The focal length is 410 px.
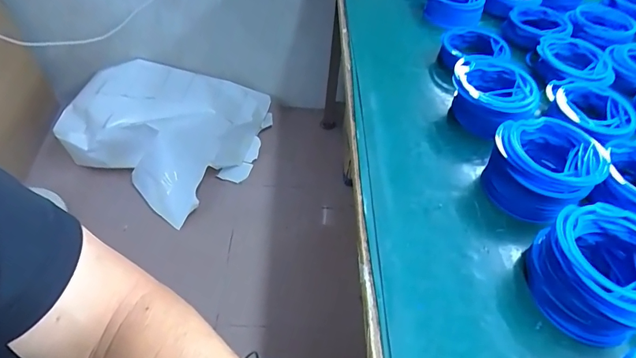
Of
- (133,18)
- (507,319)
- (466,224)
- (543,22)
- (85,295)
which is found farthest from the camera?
(133,18)

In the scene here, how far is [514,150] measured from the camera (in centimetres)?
42.6

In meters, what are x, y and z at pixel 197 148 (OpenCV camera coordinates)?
(-0.394, -0.099, 1.347)

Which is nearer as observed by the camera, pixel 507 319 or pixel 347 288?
pixel 507 319

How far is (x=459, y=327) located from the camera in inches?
13.89

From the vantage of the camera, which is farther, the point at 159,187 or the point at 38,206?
the point at 159,187

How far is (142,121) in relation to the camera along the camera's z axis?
1310 millimetres

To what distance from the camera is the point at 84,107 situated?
138.4cm

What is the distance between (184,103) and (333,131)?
55.2cm

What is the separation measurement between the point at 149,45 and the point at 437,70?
4.520ft

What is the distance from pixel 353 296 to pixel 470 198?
4.833ft

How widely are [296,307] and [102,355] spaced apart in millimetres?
1775

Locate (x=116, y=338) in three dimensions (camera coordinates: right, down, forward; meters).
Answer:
(-0.138, 0.108, 0.282)

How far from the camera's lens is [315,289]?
1959mm

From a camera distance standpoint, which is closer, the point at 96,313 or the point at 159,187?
the point at 96,313

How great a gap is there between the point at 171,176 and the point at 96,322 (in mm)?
1093

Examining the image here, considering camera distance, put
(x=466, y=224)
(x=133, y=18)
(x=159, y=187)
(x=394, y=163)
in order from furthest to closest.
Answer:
(x=133, y=18) > (x=159, y=187) > (x=394, y=163) > (x=466, y=224)

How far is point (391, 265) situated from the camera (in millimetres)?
387

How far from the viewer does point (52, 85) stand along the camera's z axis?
60.98 inches

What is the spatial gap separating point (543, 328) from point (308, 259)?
1.680 m

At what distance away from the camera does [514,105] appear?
527 mm

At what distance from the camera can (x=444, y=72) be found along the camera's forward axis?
1.940 feet

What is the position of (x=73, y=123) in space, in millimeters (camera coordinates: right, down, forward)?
(-810, -182, 1367)
